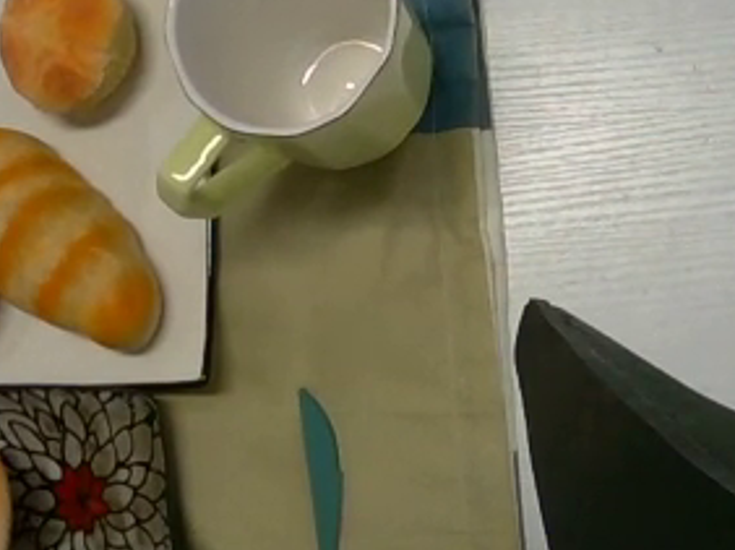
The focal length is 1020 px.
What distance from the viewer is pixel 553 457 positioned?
5.45 inches

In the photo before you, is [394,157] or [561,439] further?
[394,157]

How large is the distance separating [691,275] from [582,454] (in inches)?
12.00

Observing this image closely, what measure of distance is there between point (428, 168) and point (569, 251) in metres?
0.067

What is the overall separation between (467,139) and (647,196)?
0.076 m

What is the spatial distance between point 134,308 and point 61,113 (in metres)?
0.097

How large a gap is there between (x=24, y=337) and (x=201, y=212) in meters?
0.139

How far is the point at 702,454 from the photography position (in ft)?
0.314

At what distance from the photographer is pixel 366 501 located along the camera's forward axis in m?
0.432

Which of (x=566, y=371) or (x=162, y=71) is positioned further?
(x=162, y=71)

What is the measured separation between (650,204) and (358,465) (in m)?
0.160

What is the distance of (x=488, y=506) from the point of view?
1.385ft

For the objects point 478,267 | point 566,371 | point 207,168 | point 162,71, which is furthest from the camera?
point 162,71

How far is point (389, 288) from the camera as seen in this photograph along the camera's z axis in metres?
0.432

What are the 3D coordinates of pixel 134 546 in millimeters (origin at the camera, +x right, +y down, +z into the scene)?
(-102, 118, 446)

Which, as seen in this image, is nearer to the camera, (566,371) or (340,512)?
(566,371)

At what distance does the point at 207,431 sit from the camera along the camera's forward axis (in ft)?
1.461

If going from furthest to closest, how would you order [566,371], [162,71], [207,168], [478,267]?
[162,71]
[478,267]
[207,168]
[566,371]

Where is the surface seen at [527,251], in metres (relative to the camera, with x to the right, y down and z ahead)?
(0.065, -0.010, 0.427)

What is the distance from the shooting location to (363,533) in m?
0.432

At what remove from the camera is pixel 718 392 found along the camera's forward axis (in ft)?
1.336

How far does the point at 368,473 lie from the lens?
432mm

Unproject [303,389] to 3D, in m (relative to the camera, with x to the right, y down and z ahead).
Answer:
(-0.028, 0.048, 0.437)
